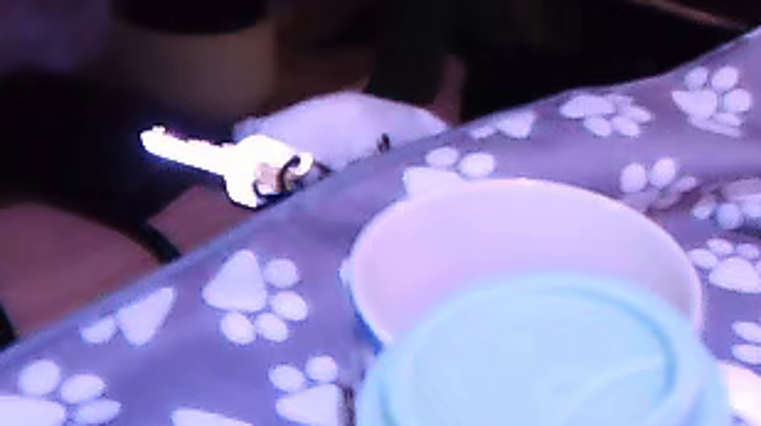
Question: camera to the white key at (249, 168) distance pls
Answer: approximately 40.7 centimeters

